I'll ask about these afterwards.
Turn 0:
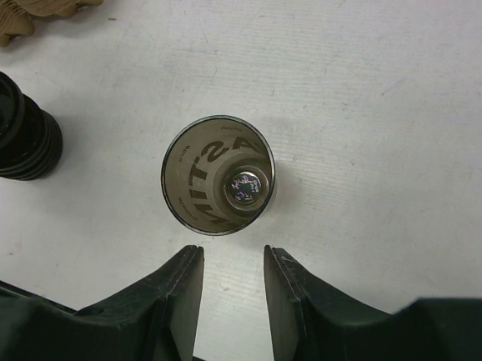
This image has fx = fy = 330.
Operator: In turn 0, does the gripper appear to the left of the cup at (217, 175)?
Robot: No
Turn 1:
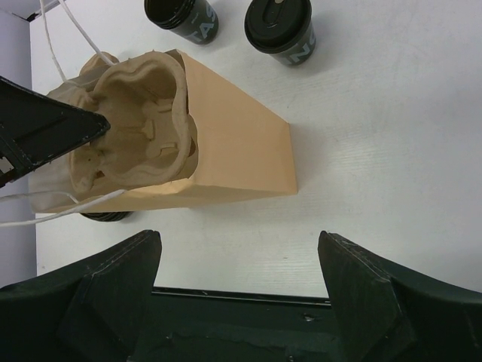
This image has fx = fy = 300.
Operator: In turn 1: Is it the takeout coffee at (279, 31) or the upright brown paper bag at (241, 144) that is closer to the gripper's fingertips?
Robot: The upright brown paper bag
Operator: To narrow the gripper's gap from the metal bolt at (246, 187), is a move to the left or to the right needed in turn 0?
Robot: Right
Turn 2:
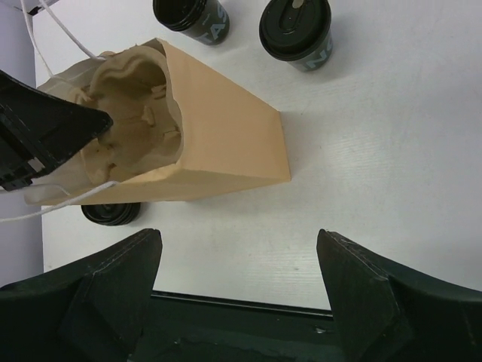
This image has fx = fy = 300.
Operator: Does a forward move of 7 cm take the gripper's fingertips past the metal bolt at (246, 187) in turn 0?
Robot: No
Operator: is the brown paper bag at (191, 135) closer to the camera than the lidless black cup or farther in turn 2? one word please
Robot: Closer
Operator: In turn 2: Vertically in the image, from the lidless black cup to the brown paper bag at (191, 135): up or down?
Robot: Down
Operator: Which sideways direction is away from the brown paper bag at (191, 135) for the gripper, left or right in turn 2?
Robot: Right
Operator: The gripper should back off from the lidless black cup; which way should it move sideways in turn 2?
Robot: Right
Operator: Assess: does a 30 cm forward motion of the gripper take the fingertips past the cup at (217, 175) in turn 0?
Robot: Yes
